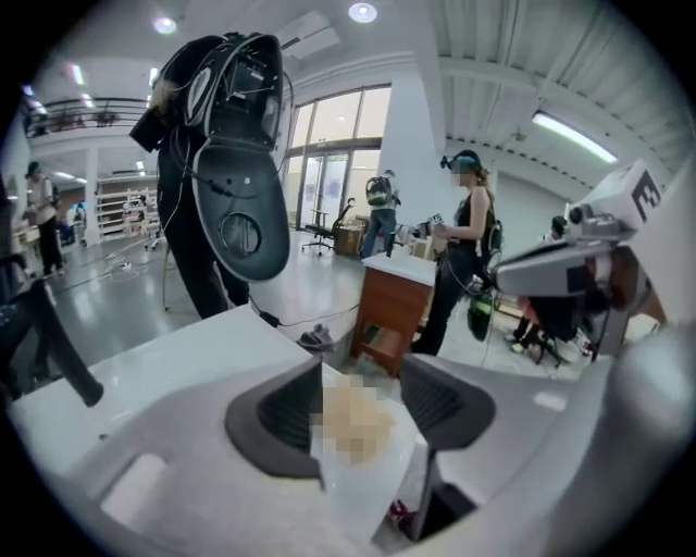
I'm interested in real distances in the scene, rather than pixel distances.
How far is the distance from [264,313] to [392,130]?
4275 millimetres

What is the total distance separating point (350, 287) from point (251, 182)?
4.784ft

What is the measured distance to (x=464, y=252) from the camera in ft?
3.114

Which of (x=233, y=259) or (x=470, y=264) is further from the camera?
(x=470, y=264)

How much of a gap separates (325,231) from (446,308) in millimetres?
2353

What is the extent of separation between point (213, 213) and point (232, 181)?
0.136 meters

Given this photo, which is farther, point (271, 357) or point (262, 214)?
point (262, 214)

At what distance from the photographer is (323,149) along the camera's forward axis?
4.056 m

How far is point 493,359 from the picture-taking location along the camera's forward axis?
54.10 inches

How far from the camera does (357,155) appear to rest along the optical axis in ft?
12.208

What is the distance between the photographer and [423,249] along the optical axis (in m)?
3.060

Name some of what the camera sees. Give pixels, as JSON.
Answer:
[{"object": "sponge", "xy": [350, 425]}]

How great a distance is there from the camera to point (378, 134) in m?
3.306

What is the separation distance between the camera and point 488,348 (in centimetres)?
153.9

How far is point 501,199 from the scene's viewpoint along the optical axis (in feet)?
8.180

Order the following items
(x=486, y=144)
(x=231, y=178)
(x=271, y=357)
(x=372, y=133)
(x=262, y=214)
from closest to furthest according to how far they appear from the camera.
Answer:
(x=271, y=357)
(x=231, y=178)
(x=262, y=214)
(x=486, y=144)
(x=372, y=133)

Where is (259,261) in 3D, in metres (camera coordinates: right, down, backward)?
(-0.348, -0.046, -0.536)

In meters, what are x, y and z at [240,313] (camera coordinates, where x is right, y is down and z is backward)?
(-0.266, 0.091, -0.327)
